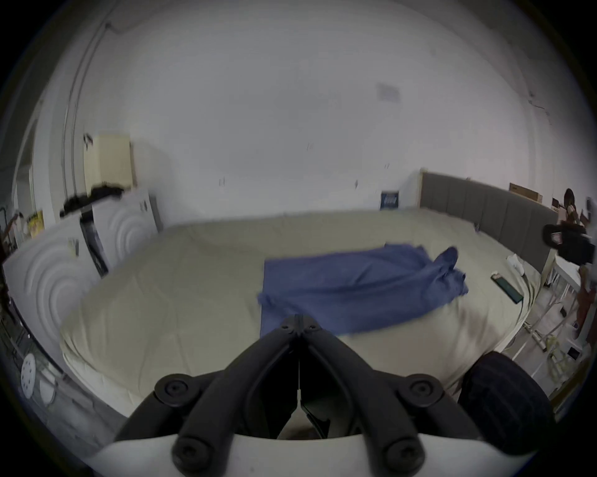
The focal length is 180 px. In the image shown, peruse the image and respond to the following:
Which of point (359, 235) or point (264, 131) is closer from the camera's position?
point (359, 235)

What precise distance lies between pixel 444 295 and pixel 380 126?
4.132ft

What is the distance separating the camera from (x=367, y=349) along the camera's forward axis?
283 mm

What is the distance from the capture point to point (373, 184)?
125.8cm

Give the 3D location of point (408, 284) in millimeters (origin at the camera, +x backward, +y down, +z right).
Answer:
(-426, 129, 307)

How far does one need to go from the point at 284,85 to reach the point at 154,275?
134.4 cm

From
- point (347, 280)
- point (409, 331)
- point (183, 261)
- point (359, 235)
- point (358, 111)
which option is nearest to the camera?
point (409, 331)

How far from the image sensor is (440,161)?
3.926 feet

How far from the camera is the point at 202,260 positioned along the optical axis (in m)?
0.584

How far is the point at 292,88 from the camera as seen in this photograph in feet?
3.066

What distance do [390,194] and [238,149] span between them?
1.210 meters

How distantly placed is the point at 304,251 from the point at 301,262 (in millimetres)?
86

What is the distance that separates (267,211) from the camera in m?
1.268

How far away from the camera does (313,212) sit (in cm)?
117.3

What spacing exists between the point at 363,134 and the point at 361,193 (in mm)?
462

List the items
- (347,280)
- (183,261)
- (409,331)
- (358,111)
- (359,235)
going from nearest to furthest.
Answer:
(409,331), (347,280), (183,261), (359,235), (358,111)

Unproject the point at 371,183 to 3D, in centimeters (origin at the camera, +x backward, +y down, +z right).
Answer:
(-125.3, -43.4, 56.6)

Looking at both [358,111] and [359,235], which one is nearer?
[359,235]

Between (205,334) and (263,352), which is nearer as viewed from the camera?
(263,352)

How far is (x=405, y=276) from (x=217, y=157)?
4.225 feet

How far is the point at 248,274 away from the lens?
50.8 centimetres

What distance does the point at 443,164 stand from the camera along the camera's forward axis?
1205 mm

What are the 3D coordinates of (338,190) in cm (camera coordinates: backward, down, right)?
(-125.7, -35.9, 29.5)
